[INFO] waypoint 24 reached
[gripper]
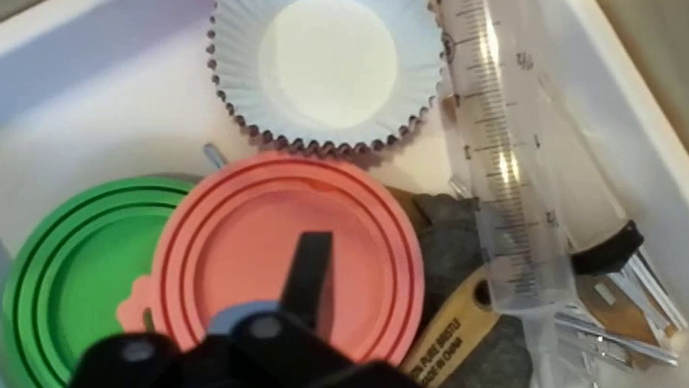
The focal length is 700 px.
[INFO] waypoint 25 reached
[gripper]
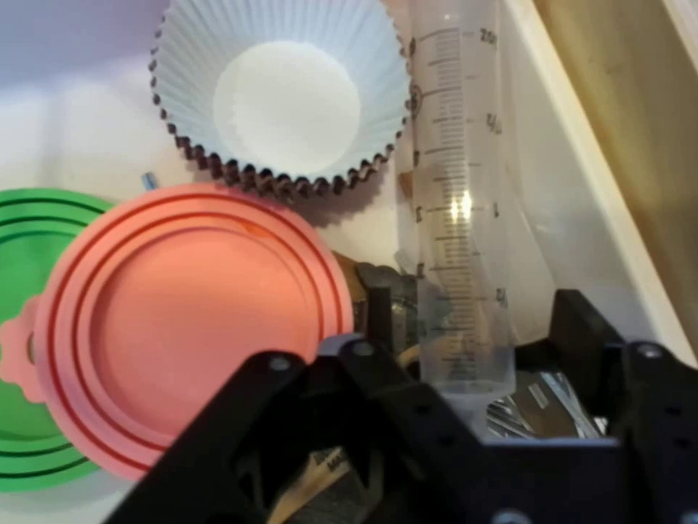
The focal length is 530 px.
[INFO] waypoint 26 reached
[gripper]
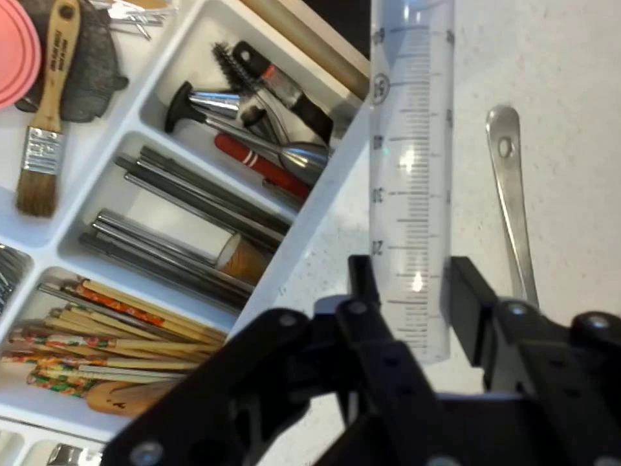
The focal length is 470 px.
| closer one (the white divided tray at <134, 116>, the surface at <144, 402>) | The white divided tray at <134, 116> |
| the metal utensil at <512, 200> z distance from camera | 38 cm |
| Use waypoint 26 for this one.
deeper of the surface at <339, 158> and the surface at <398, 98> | The surface at <339, 158> |
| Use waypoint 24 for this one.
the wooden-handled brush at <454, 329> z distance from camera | 25 cm |
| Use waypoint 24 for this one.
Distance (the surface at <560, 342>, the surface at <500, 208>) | 7 cm |
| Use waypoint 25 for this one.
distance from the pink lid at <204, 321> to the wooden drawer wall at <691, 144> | 15 cm |
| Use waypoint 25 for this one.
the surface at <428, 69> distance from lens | 16 cm |
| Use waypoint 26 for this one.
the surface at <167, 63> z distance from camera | 36 cm |
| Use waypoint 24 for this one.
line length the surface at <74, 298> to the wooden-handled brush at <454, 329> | 13 cm |
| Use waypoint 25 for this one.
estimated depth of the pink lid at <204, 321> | 17 cm |
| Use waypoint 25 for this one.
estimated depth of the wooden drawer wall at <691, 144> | 14 cm |
